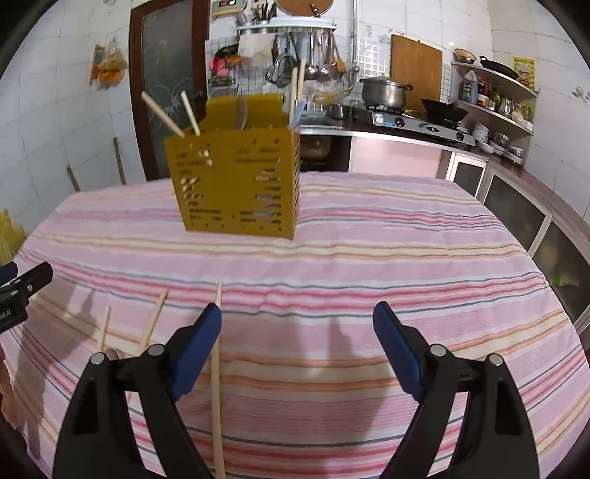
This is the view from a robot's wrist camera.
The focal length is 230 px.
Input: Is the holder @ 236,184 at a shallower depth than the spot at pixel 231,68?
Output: yes
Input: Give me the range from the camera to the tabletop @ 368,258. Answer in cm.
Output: ~23.5 cm
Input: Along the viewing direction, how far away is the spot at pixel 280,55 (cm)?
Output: ~92.3 cm
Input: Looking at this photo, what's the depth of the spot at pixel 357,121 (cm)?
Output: ~111.0 cm
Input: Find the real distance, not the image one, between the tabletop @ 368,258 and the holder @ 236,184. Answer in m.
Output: ~0.165 m
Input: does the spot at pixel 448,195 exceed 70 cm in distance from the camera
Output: no
